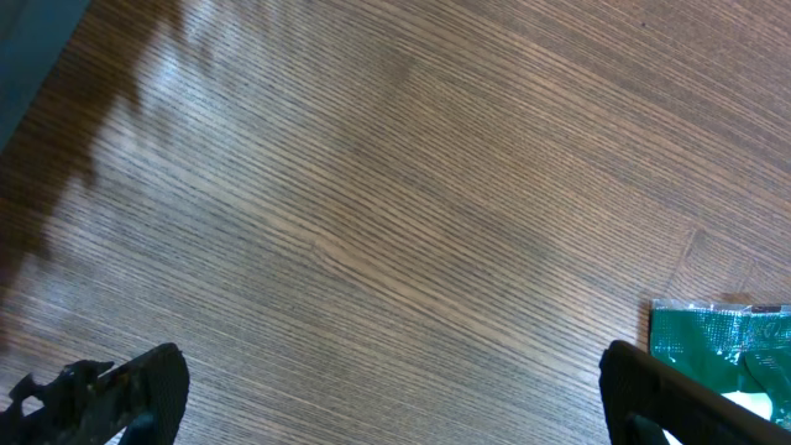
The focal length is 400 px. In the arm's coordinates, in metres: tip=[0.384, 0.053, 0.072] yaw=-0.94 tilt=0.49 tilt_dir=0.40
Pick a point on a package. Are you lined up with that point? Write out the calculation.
Package: pixel (723, 341)
Going straight down, the gripper lands at: (371, 302)
Error right in the picture ≈ 0.179 m
Error up in the picture ≈ -0.023 m
Picture right, in the arm's axes = (cos(yaw), sin(yaw)) = (cos(-0.94), sin(-0.94)) = (0.590, -0.808)
Picture up, in the arm's axes = (-sin(yaw), cos(yaw)) = (0.808, 0.590)
Move = error right * picture right + error up * picture up = 0.179 * (0.590, -0.808) + (-0.023) * (0.808, 0.590) = (0.087, -0.158) m
Target = tip + move = (0.384, 0.053) + (0.087, -0.158) = (0.471, -0.105) m
Distance to move = sqrt(0.087^2 + (-0.158)^2) = 0.180 m
Lined up (within 0.02 m)? 0.180 >= 0.02, so no
